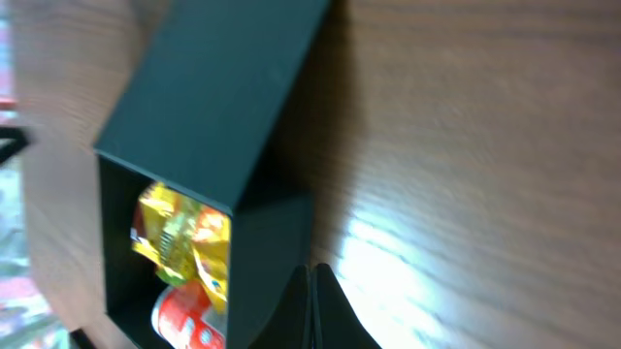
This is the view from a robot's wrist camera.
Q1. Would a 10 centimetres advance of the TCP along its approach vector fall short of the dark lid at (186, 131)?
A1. yep

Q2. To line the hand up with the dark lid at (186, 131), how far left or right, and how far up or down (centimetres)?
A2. left 8.9 centimetres / up 0.3 centimetres

